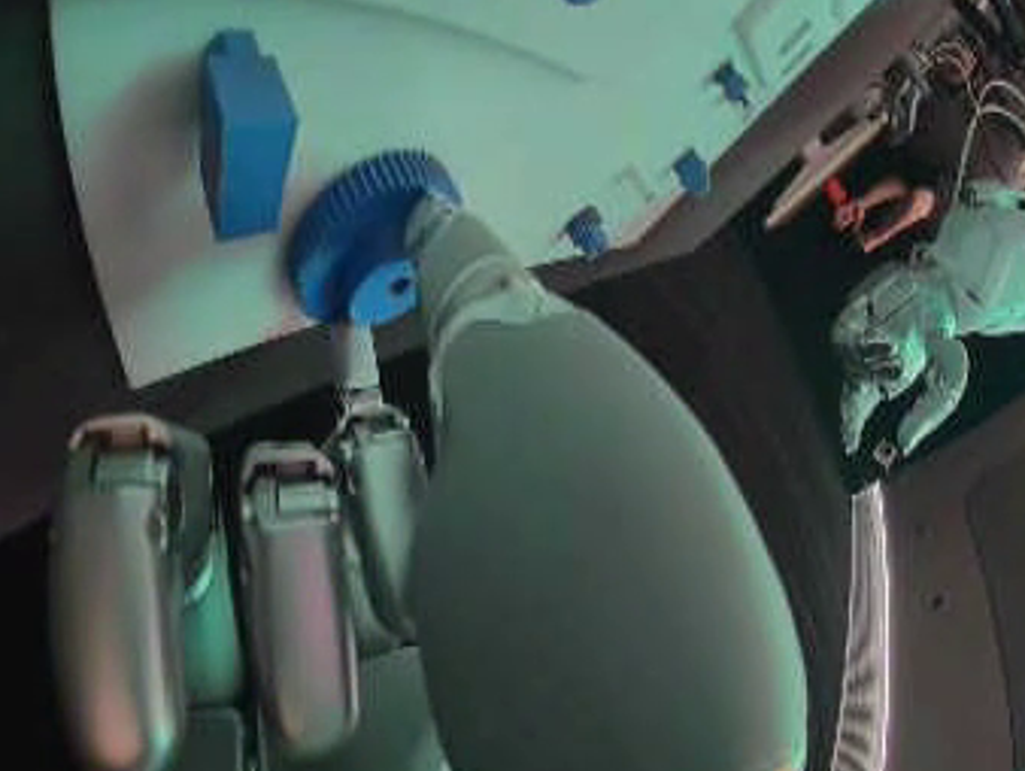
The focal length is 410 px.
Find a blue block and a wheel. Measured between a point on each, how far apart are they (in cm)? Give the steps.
Blue block: at (247, 132), depth ≈ 5.1 cm
Wheel: at (371, 235), depth ≈ 11.3 cm
Gap across the image ≈ 0.9 cm
Depth gap = 11.3 - 5.1 = 6.2 cm
Distance = sqrt(gap across the image^2 + depth gap^2) = sqrt(0.9^2 + 6.2^2) = 6.3 cm
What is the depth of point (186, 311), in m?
0.11
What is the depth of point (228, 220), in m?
0.06
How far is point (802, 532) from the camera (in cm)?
121.7
